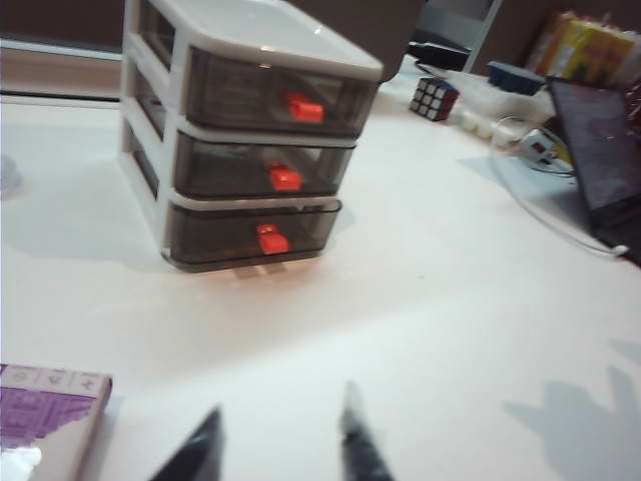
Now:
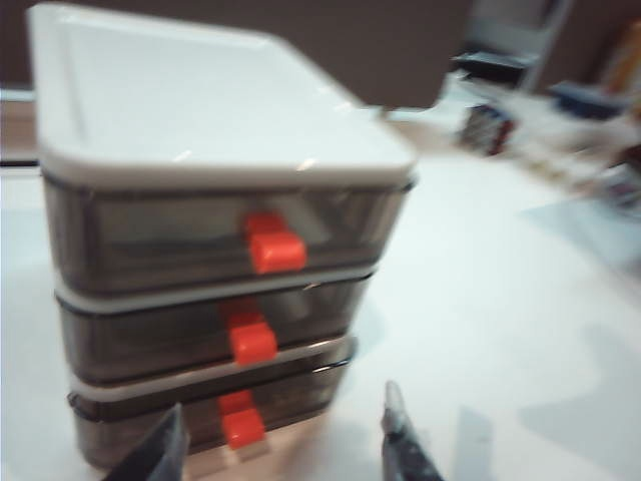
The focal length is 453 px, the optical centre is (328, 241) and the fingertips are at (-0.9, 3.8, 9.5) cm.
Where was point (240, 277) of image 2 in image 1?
[280, 132]
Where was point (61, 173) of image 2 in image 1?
[198, 43]
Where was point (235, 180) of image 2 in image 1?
[284, 64]
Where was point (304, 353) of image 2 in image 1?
[310, 202]
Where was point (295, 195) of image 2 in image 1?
[314, 81]
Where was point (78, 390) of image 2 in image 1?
[176, 201]
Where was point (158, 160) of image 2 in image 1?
[248, 44]
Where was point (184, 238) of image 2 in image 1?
[253, 97]
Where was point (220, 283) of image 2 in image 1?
[269, 134]
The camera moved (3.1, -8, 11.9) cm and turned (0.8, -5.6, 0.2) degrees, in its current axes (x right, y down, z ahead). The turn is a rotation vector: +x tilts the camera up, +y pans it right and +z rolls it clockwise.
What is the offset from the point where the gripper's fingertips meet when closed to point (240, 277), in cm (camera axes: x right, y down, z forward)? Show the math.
Same point in image 1: (280, 132)
Lens distortion: small
Without the rotation = (280, 132) rotated by (-0.8, 5.6, -0.2) degrees = (324, 139)
Shift in y = 139 − 277 = -138 px
Pixels from centre = 139 − 241 = -102 px
Depth = (focal length × move down − pixels from centre × move ahead) ÷ shift = (453 × (-8) − (-102) × 11.9) ÷ (-138) = (-3624 − (-1213.8)) ÷ (-138) = -2410.2 ÷ (-138) = 17.5 cm
Right of the camera = (x − centre x) × depth ÷ focal length = (240 − 328) × 17.5 ÷ 453 = -3.4 cm
Down from the camera = (y − centre y) × depth ÷ focal length = (277 − 241) × 17.5 ÷ 453 = 1.4 cm
Offset = (right, down, depth) − fingertips = (-3.4, 1.4, 17.5) − (-0.9, 3.8, 9.5) = (-2.5, -2.4, 8.0) cm
If I closed now, would that point be between the fingertips? no
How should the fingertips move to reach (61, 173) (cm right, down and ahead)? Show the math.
Same point in image 1: (198, 43)
Lens distortion: small
Without the rotation = (198, 43) rotated by (-0.8, 5.6, -0.2) degrees = (245, 55)
Shift in x = 245 − 61 = 184 px
Pixels from centre = 245 − 328 = -83 px
Depth = (focal length × move right − pixels from centre × move ahead) ÷ shift = (453 × 3.1 − (-83) × 11.9) ÷ 184 = (1404.3 − (-987.7)) ÷ 184 = 2392 ÷ 184 = 13.0 cm
Right of the camera = (x − centre x) × depth ÷ focal length = (61 − 328) × 13.0 ÷ 453 = -7.7 cm
Down from the camera = (y − centre y) × depth ÷ focal length = (173 − 241) × 13.0 ÷ 453 = -2.0 cm
Offset = (right, down, depth) − fingertips = (-7.7, -2.0, 13.0) − (-0.9, 3.8, 9.5) = (-6.8, -5.8, 3.5) cm
If I closed now, would that point be between the fingertips? no
